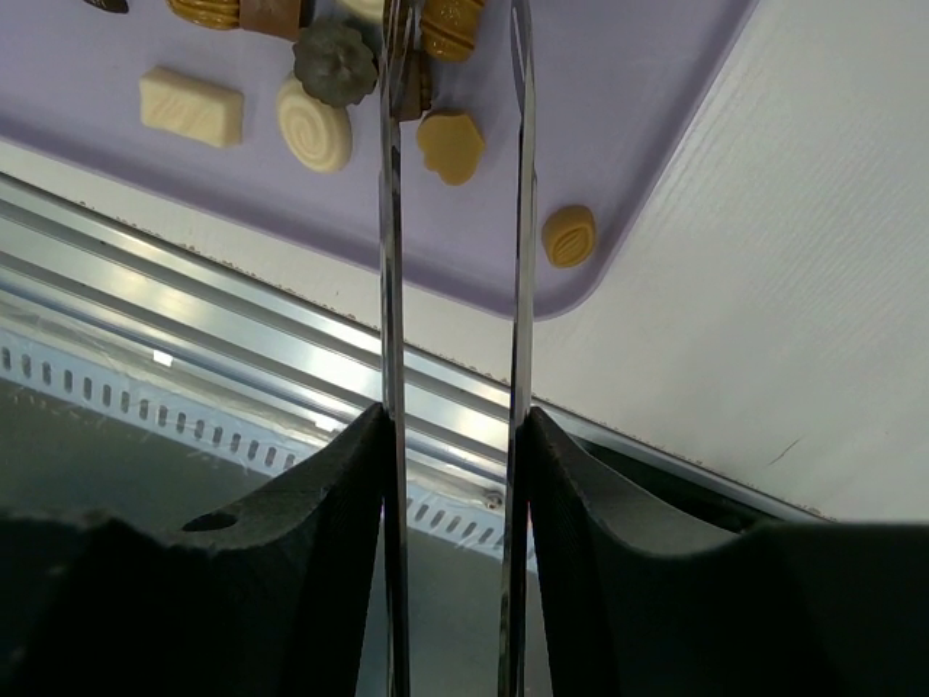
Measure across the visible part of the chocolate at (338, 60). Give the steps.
Actual size ≈ 2.7 cm
Opposite edges: (302, 84), (364, 44)
Size in the image = √((364 - 302)² + (84 - 44)²) = 74 px
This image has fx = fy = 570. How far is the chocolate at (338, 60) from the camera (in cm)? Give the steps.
Distance from the camera = focal length × actual size / size in the image = 570 × 2.7 / 74 = 20.8 cm
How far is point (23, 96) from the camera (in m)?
0.23
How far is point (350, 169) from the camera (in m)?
0.24
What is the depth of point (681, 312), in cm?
26.4
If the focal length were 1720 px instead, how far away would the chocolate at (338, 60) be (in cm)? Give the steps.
Distance from the camera = focal length × actual size / size in the image = 1720 × 2.7 / 74 = 62.8 cm
